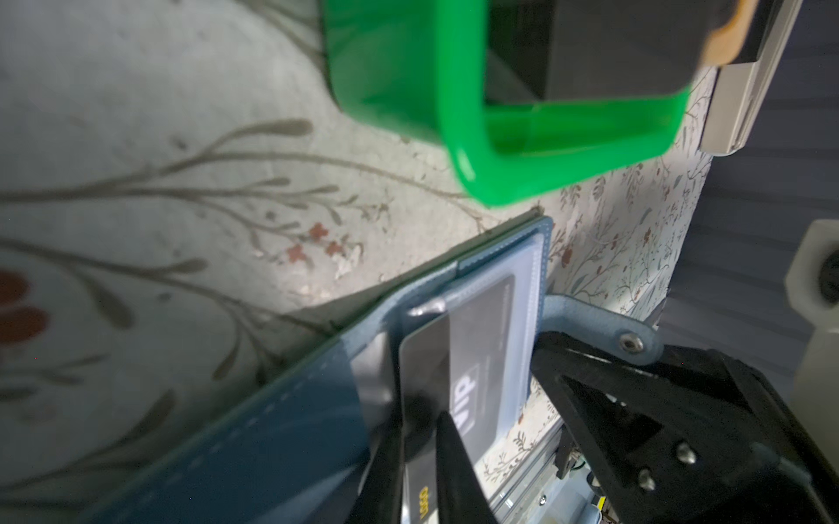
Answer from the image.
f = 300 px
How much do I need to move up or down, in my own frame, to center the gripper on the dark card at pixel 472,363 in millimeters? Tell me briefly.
Shift 11 mm up to line up.
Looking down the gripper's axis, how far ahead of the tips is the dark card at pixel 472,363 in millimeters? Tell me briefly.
Approximately 17 mm.
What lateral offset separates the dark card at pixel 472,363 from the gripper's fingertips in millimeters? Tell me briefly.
Approximately 20 mm right.
